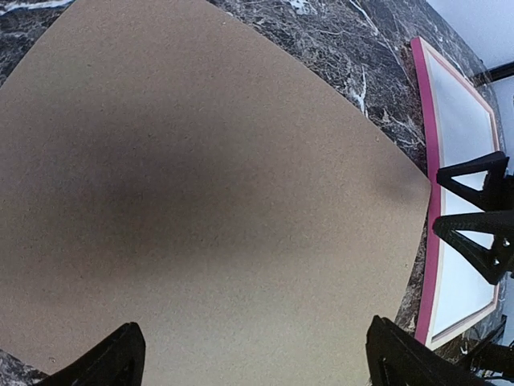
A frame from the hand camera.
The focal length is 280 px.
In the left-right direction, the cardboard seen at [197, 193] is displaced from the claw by 3.8 cm to the left.
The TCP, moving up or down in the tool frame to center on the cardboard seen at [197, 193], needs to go 1.4 cm up.
